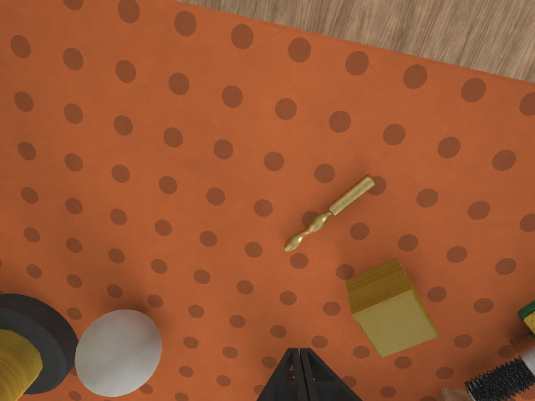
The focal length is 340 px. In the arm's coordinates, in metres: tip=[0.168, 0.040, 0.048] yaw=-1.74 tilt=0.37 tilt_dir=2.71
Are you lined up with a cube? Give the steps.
Cube: at (389, 308)
Where the gripper would land: (302, 227)
Offset right in the picture ≈ 0.051 m
Offset up in the picture ≈ -0.033 m
Picture right, in the arm's axes = (cos(yaw), sin(yaw)) = (cos(-1.74), sin(-1.74)) = (-0.168, -0.986)
Picture up, in the arm's axes = (-sin(yaw), cos(yaw)) = (0.986, -0.168)
Move = offset right × picture right + offset up × picture up = 0.051 × (-0.168, -0.986) + (-0.033) × (0.986, -0.168) = (-0.041, -0.045) m
Goal = tip + move = (0.168, 0.040) + (-0.041, -0.045) = (0.127, -0.005) m
Distance to move = √((-0.041)² + (-0.045)²) = 0.061 m
Lined up (within 0.02 m)? 0.061 ≥ 0.02, so no
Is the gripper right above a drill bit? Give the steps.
Drill bit: at (333, 210)
Where the gripper would land: (302, 227)
Offset right in the picture ≈ 0.019 m
Offset up in the picture ≈ 0.015 m
Picture right, in the arm's axes = (cos(yaw), sin(yaw)) = (cos(-1.74), sin(-1.74)) = (-0.168, -0.986)
Picture up, in the arm's axes = (-sin(yaw), cos(yaw)) = (0.986, -0.168)
Move = offset right × picture right + offset up × picture up = 0.019 × (-0.168, -0.986) + 0.015 × (0.986, -0.168) = (0.012, -0.021) m
Goal = tip + move = (0.168, 0.040) + (0.012, -0.021) = (0.180, 0.019) m
Distance to move = √(0.012² + (-0.021)²) = 0.024 m
Lined up (within 0.02 m)? 0.024 ≥ 0.02, so no
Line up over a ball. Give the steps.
Ball: at (118, 352)
Where the gripper would land: (302, 227)
Offset right in the picture ≈ -0.116 m
Offset up in the picture ≈ -0.071 m
Picture right, in the arm's axes = (cos(yaw), sin(yaw)) = (cos(-1.74), sin(-1.74)) = (-0.168, -0.986)
Picture up, in the arm's axes = (-sin(yaw), cos(yaw)) = (0.986, -0.168)
Move = offset right × picture right + offset up × picture up = -0.116 × (-0.168, -0.986) + (-0.071) × (0.986, -0.168) = (-0.051, 0.126) m
Goal = tip + move = (0.168, 0.040) + (-0.051, 0.126) = (0.117, 0.166) m
Distance to move = √((-0.051)² + 0.126²) = 0.136 m
Lined up already (within 0.02 m)? 0.136 ≥ 0.02, so no
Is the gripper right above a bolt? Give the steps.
Bolt: at (507, 374)
Where the gripper would land: (302, 227)
Offset right in the picture ≈ 0.136 m
Offset up in the picture ≈ -0.091 m
Picture right, in the arm's axes = (cos(yaw), sin(yaw)) = (cos(-1.74), sin(-1.74)) = (-0.168, -0.986)
Picture up, in the arm's axes = (-sin(yaw), cos(yaw)) = (0.986, -0.168)
Move = offset right × picture right + offset up × picture up = 0.136 × (-0.168, -0.986) + (-0.091) × (0.986, -0.168) = (-0.113, -0.119) m
Goal = tip + move = (0.168, 0.040) + (-0.113, -0.119) = (0.055, -0.079) m
Distance to move = √((-0.113)² + (-0.119)²) = 0.164 m
Lined up (within 0.02 m)? 0.164 ≥ 0.02, so no
